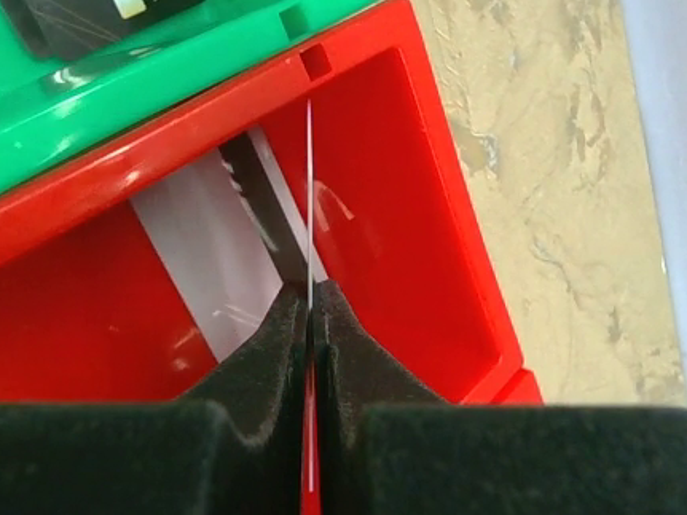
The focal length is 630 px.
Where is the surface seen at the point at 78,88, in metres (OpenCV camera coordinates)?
(-0.048, -0.031, 0.110)

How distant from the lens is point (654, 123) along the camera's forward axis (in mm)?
402

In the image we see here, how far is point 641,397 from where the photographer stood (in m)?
0.421

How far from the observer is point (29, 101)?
0.127 meters

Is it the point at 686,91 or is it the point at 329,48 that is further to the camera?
the point at 686,91

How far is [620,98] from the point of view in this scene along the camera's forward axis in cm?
37.0

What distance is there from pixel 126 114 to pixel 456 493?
10.3 cm

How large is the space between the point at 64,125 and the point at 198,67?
0.096 ft

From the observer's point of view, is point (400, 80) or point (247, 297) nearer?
point (400, 80)

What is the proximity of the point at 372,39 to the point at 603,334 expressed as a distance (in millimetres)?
295

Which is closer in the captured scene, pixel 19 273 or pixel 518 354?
pixel 19 273

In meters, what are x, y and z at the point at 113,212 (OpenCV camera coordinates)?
(-0.071, -0.014, 0.189)

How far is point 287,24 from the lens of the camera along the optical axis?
0.443 ft

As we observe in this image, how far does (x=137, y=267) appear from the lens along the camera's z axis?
0.196 m

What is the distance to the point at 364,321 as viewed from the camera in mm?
230

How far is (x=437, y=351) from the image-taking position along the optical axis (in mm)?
204

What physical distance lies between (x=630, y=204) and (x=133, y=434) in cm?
40.3

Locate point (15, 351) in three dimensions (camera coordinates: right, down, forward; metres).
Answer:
(-0.094, 0.027, 0.176)

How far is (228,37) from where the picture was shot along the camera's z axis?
0.127m

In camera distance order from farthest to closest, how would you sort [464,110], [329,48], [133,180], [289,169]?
[464,110] > [289,169] > [329,48] > [133,180]

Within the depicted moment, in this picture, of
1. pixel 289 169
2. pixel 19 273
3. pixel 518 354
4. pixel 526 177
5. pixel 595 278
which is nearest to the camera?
pixel 19 273

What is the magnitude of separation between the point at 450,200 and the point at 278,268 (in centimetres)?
7.9

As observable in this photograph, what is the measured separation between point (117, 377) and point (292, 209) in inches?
3.26
